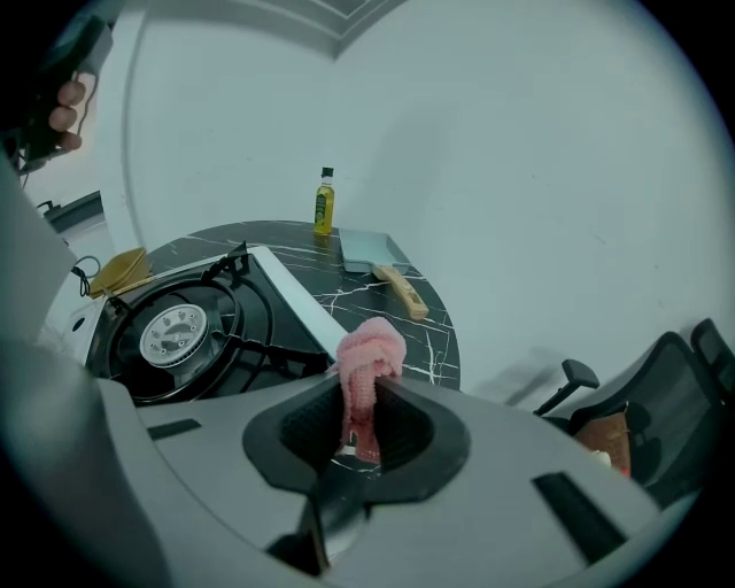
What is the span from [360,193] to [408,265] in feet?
1.819

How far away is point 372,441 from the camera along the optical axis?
3.67 inches

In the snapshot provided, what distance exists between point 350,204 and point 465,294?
67.1cm

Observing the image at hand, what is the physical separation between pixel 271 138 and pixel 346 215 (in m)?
0.545

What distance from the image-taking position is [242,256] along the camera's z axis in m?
0.201

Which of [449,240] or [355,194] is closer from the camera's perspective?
[449,240]

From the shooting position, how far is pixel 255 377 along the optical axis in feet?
0.319

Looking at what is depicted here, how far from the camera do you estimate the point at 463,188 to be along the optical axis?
504mm

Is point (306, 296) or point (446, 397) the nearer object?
point (446, 397)

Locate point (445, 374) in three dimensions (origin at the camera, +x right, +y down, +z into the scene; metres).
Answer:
(0.114, 0.122, 0.221)

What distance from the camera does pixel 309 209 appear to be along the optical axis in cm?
95.6

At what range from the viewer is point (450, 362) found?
240 mm

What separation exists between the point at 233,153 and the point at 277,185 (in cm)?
26.9

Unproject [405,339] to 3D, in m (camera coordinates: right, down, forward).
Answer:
(0.064, 0.079, 0.264)

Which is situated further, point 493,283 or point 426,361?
point 493,283

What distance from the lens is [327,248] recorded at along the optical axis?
47.6cm

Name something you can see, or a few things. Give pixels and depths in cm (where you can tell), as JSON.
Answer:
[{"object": "cloth", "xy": [370, 350], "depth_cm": 9.0}, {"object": "oil bottle", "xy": [325, 203], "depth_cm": 50.3}, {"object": "pale tray", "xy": [368, 248], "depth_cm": 51.4}, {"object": "burner", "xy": [178, 332]}]

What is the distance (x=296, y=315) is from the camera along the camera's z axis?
151 millimetres
